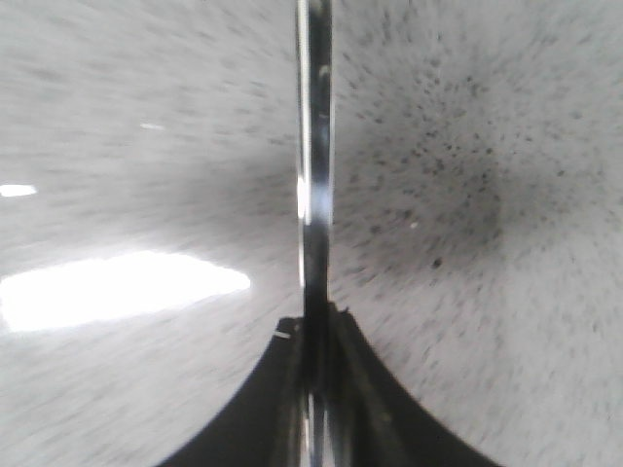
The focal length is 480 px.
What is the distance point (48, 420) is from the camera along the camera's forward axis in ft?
0.591

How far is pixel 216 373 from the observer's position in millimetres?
181

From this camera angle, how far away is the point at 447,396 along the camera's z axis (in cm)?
19.1

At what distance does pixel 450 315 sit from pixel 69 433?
0.493ft

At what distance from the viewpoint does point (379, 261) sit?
177 millimetres

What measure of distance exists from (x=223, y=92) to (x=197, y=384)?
4.23 inches

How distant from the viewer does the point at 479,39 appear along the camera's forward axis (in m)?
0.163

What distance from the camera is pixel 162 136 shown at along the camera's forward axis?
0.162 metres

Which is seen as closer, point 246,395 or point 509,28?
point 246,395

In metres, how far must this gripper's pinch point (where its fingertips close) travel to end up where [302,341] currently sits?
0.021

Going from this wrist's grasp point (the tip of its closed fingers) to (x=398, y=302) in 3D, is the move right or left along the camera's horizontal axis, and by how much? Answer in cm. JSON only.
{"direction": "right", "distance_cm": 3.1}

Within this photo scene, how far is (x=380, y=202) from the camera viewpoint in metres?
0.173

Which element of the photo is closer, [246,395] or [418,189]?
[246,395]

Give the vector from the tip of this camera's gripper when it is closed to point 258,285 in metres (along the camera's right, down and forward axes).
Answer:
(-0.021, -0.009, 0.059)

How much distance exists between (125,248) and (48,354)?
49 mm

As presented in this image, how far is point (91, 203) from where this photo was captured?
0.165 meters

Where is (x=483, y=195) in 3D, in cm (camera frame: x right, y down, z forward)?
(6.4, -1.0, 17.5)

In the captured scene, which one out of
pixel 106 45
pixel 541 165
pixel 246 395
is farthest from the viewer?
pixel 541 165

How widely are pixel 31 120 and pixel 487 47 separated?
15.3 cm

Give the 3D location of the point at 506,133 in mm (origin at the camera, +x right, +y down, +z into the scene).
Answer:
(70, -31, 171)

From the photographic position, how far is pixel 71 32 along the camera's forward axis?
152 mm

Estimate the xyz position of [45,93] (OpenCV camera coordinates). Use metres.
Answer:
(-0.085, -0.041, 0.156)

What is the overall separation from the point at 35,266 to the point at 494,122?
0.168m

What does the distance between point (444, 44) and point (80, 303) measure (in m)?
0.155

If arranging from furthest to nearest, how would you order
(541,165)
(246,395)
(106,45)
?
1. (541,165)
2. (106,45)
3. (246,395)

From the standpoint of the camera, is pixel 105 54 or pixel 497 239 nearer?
pixel 105 54

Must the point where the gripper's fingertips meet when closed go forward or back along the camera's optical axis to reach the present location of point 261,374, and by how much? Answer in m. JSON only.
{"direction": "back", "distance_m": 0.031}
